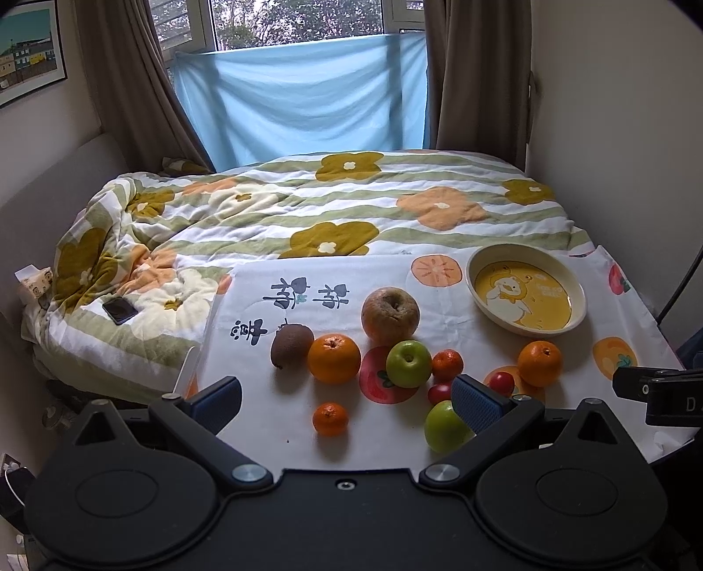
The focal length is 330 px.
How far does the green apple at pixel (446,428) lie from the point of view of this shot? Report lengths in meters.
Answer:
0.283 meters
Please report the distance between the lens and the bed at pixel (307,211). Report lengths in meters.
Answer:
1.068 meters
Estimate the camera's range to the spot at pixel (120,70). Report lengths in meters.
Answer:
1.033 meters
Tell me which of the spot at pixel (568,445) and the small orange mandarin at pixel (330,419) is more distant from the lens.
Answer:
the small orange mandarin at pixel (330,419)
How far into the scene is the spot at pixel (324,262), counting from the camera? Report lengths in meters.
Answer:
0.548 meters
